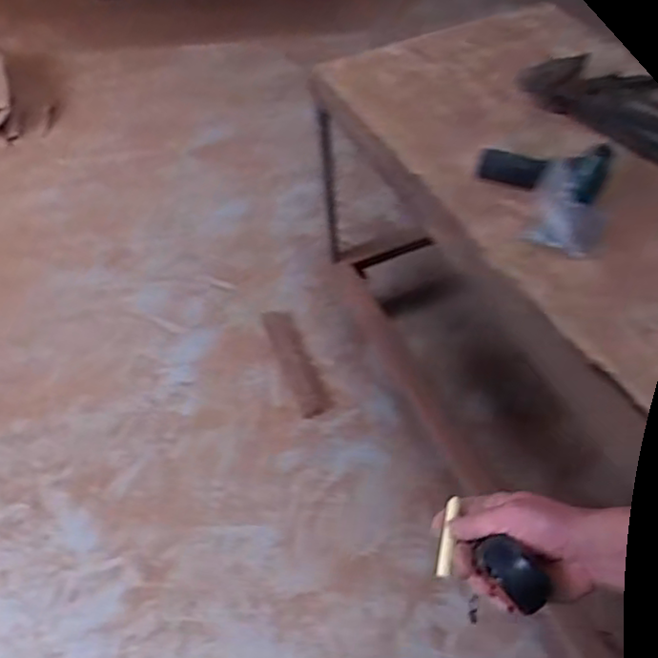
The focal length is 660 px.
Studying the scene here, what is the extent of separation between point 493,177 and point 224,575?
0.991m

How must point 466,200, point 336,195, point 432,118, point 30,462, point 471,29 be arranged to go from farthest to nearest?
point 336,195 → point 30,462 → point 471,29 → point 432,118 → point 466,200

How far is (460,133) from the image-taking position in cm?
116.9

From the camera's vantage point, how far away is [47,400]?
5.635ft

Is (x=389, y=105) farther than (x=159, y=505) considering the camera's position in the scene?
No

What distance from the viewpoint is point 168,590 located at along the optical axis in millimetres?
1430

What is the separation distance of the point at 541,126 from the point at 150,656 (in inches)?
49.86

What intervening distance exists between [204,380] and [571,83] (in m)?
1.116

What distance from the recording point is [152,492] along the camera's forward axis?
1.547 m

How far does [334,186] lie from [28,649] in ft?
4.989

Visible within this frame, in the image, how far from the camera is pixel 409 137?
1.143 meters

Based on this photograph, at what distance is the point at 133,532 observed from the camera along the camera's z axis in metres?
1.492

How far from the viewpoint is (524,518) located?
523 millimetres

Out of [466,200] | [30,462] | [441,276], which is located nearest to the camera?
[466,200]

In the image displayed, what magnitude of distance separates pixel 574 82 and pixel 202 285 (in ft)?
3.813

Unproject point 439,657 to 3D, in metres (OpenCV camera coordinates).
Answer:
(0.215, 0.642, 1.295)

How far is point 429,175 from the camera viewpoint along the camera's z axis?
1.101 metres

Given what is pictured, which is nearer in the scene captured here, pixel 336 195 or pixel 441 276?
pixel 441 276

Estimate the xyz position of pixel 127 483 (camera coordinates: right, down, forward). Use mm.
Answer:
(-473, 362, 1556)

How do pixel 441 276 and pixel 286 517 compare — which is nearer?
pixel 286 517

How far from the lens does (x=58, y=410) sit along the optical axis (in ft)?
5.606

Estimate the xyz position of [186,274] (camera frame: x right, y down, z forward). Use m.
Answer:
(-0.426, -0.164, 1.981)

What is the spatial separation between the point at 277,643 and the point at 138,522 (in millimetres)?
414
